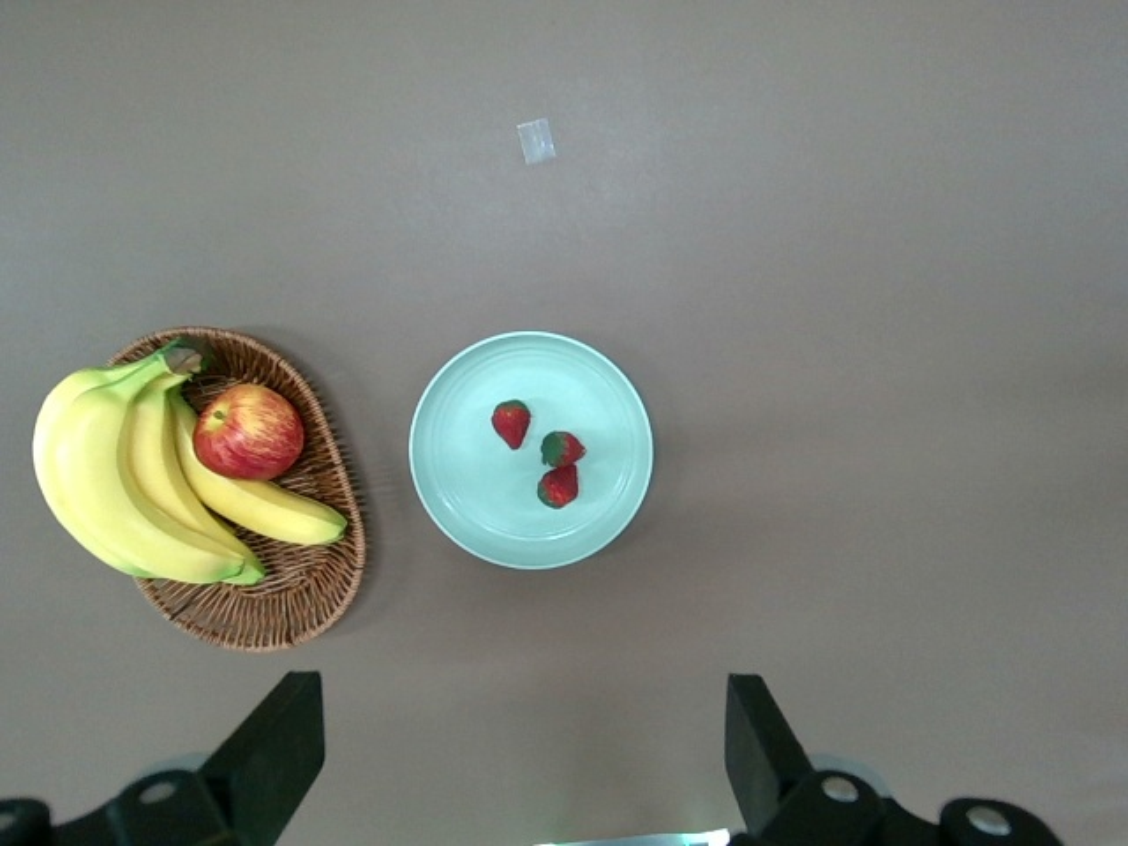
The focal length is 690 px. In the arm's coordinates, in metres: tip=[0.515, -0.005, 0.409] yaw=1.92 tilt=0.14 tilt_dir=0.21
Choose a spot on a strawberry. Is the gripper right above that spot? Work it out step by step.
Strawberry: at (512, 418)
Going straight down, the gripper lands at: (566, 392)
Offset right in the picture ≈ -0.043 m
Offset up in the picture ≈ -0.015 m
Picture right, in the arm's axes = (cos(yaw), sin(yaw)) = (cos(1.92), sin(1.92)) = (-0.342, 0.940)
Picture up, in the arm's axes = (-sin(yaw), cos(yaw)) = (-0.940, -0.342)
Move = offset right × picture right + offset up × picture up = -0.043 × (-0.342, 0.940) + (-0.015) × (-0.940, -0.342) = (0.029, -0.035) m
Goal = tip + move = (0.515, -0.005) + (0.029, -0.035) = (0.544, -0.040) m
Distance to move = √(0.029² + (-0.035)²) = 0.045 m
Lined up (within 0.02 m)? 0.045 ≥ 0.02, so no
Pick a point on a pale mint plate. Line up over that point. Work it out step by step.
Pale mint plate: at (476, 483)
Going straight down, the gripper lands at: (566, 392)
Offset right in the picture ≈ -0.078 m
Offset up in the picture ≈ -0.077 m
Picture right, in the arm's axes = (cos(yaw), sin(yaw)) = (cos(1.92), sin(1.92)) = (-0.342, 0.940)
Picture up, in the arm's axes = (-sin(yaw), cos(yaw)) = (-0.940, -0.342)
Move = offset right × picture right + offset up × picture up = -0.078 × (-0.342, 0.940) + (-0.077) × (-0.940, -0.342) = (0.099, -0.047) m
Goal = tip + move = (0.515, -0.005) + (0.099, -0.047) = (0.614, -0.052) m
Distance to move = √(0.099² + (-0.047)²) = 0.110 m
Lined up before the move (within 0.02 m)? 0.110 ≥ 0.02, so no
